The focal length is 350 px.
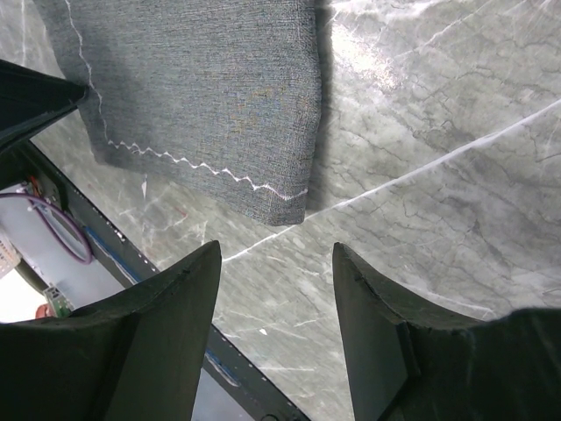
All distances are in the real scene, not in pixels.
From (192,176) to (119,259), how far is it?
27.3cm

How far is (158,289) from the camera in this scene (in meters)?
0.092

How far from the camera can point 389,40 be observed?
0.474 feet

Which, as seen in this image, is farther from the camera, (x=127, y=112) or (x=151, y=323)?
(x=127, y=112)

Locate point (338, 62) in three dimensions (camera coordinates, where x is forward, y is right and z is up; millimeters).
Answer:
(162, 24, 69)

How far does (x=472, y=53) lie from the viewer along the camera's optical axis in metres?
0.130

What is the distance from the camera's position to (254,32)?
17.2 cm

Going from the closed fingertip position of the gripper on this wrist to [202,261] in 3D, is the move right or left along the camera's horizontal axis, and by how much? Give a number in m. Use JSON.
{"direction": "left", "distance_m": 0.024}

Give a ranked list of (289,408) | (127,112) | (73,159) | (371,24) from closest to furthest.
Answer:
(371,24) < (127,112) < (289,408) < (73,159)

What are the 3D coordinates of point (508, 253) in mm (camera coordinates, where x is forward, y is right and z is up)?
(158, 103, -21)

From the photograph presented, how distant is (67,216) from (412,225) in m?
0.477

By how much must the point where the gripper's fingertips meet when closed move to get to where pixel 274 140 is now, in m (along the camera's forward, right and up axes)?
(0.045, -0.002, 0.057)

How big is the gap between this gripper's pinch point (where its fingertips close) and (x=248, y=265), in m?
0.145

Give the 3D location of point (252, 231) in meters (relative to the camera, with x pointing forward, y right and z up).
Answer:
(0.263, -0.027, -0.018)

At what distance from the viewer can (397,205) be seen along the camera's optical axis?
18.0cm

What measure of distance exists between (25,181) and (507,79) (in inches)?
23.12

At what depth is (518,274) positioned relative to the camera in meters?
0.160

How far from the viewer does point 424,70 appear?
0.142 m

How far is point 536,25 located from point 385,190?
0.089 meters

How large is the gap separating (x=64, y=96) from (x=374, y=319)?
29.5 centimetres

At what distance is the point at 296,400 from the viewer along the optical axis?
360 mm

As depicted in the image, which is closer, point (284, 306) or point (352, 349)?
point (352, 349)

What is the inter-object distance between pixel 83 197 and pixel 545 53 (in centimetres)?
47.7

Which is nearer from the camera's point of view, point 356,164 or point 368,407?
point 368,407

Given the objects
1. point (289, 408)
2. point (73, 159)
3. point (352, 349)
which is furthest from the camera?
point (73, 159)

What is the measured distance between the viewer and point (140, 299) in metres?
0.084

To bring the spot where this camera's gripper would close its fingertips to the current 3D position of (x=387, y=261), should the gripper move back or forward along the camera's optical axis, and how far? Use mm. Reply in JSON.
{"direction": "forward", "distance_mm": 52}
